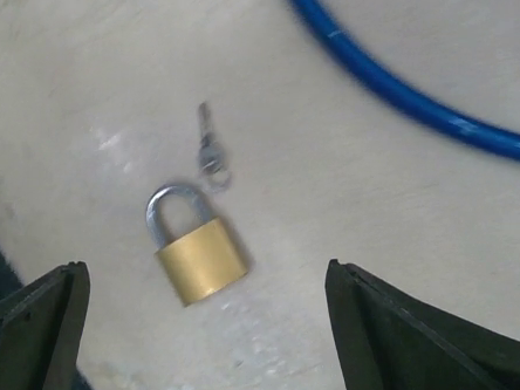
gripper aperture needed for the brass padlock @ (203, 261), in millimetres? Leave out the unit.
37

